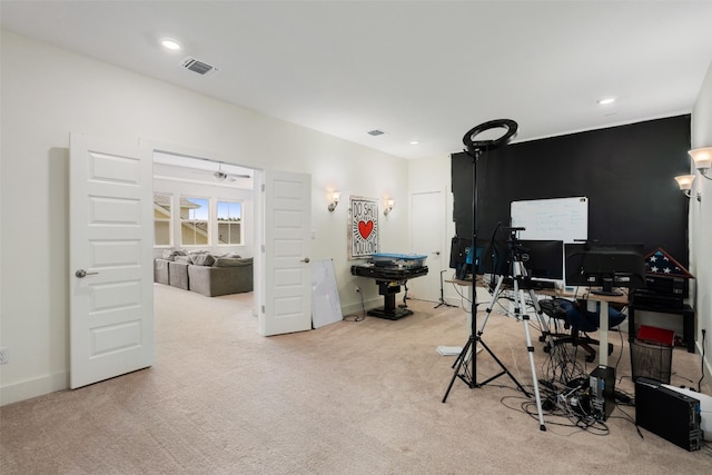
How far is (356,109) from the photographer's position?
4.04 meters

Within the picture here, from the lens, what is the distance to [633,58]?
9.30ft

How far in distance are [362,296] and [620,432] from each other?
3.74 metres

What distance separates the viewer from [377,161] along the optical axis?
19.6 ft

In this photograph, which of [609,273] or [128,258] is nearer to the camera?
[609,273]

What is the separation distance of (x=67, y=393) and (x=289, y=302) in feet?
7.41

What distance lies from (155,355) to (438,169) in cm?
519

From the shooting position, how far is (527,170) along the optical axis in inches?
206

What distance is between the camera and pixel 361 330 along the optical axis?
4.48 m

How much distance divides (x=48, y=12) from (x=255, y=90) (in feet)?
5.29

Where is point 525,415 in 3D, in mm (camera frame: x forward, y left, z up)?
(2391, -1204, -1263)

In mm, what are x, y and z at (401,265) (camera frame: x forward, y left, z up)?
(5055, -676, -417)

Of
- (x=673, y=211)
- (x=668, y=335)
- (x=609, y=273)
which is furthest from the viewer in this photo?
(x=673, y=211)

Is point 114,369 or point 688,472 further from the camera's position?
point 114,369

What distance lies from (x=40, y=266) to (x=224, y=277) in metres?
4.23

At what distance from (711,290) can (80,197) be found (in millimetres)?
5310

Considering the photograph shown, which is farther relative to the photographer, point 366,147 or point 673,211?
point 366,147

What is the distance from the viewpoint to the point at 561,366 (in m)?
3.19

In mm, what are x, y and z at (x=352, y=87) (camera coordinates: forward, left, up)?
(3436, 40, 1532)

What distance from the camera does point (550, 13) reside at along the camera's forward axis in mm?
2264

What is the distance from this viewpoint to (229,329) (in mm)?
4504

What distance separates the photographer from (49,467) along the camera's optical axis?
1.85 m

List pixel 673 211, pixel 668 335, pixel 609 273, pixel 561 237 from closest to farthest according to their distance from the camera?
pixel 609 273
pixel 668 335
pixel 673 211
pixel 561 237
